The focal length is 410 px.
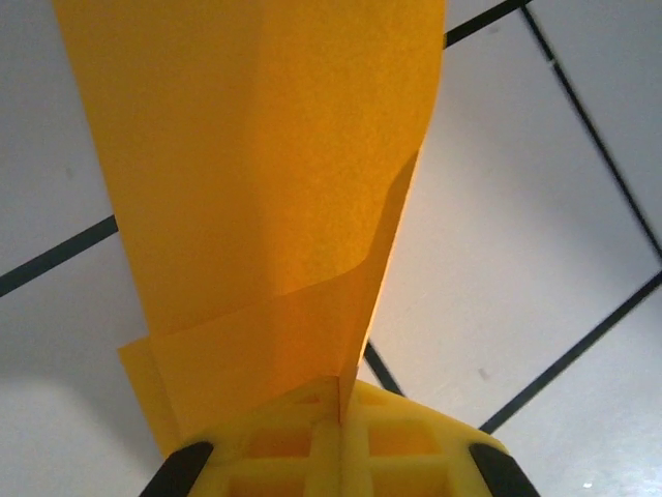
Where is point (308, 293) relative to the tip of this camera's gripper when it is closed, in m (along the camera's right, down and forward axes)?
(-0.007, -0.023, 0.012)

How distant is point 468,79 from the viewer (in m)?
0.12

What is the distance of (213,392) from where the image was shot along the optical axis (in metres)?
0.10

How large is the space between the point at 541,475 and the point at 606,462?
0.02m

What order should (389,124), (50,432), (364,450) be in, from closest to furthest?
(364,450)
(50,432)
(389,124)

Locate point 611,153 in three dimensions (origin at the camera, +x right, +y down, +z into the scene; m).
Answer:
(0.092, -0.031, 0.131)

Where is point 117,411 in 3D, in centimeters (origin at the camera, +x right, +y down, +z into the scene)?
(-4.9, 3.7, 9.4)

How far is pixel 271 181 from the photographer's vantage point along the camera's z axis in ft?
0.34

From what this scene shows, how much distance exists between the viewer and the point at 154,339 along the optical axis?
0.316ft

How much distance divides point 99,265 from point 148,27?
0.191ft

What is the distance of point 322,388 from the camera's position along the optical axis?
85mm

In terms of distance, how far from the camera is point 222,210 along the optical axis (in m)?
0.10

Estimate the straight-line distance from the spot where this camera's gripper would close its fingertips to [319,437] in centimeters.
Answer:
2.7

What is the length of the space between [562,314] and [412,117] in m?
0.07

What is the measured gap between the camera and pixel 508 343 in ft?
0.39

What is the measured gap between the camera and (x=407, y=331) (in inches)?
4.39

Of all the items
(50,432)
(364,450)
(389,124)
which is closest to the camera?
(364,450)

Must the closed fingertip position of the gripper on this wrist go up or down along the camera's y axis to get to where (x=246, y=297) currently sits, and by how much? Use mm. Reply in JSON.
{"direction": "up", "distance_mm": 23}

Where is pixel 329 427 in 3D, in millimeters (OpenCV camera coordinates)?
(0, 30, 69)

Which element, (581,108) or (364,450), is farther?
(581,108)

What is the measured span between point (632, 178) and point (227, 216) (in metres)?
0.13

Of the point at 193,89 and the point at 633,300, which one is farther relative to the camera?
the point at 633,300

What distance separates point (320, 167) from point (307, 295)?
0.03 m

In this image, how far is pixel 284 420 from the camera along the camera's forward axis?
7.2 cm

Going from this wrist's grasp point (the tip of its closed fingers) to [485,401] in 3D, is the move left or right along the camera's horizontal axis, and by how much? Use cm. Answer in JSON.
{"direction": "right", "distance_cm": 4.3}

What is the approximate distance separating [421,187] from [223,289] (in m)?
0.06
